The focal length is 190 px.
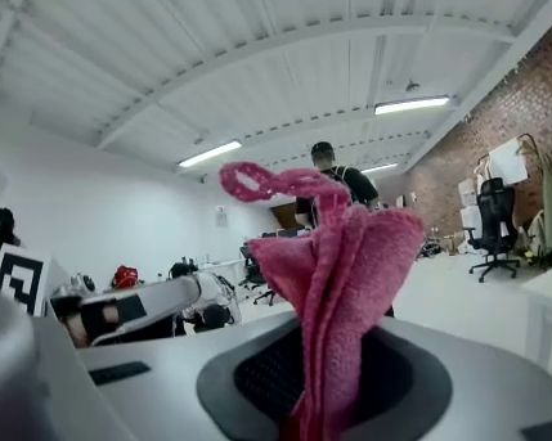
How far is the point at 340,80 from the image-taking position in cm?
217.9

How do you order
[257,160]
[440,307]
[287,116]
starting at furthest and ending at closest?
[257,160]
[287,116]
[440,307]

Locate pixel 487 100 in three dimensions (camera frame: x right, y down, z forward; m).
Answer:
(2.965, -1.812, 1.453)

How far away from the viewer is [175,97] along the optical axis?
2026mm

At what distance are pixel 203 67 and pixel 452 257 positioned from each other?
4753 millimetres

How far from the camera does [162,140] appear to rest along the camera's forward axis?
312.9 centimetres

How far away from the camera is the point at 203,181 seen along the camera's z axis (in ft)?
16.484

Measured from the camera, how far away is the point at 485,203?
1291 millimetres

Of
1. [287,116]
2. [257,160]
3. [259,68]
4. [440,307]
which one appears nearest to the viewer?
[440,307]

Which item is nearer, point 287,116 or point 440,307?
point 440,307

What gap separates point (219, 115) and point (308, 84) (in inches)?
54.80

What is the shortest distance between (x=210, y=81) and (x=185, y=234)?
3.023 meters

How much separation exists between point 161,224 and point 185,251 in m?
0.749

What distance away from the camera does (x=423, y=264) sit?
9.459ft

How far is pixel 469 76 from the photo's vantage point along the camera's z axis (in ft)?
5.154

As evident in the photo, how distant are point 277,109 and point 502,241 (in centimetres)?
350.7

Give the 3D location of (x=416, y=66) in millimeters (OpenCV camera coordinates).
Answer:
(1765, -2136, 1710)

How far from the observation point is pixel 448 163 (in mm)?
2952

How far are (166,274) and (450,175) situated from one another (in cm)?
598.9

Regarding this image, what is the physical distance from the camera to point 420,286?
2030mm

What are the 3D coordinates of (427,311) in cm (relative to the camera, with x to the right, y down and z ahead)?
(141.2, 92.6, 140.0)

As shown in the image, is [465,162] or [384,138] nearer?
[465,162]

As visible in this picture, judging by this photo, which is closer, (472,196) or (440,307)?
(440,307)
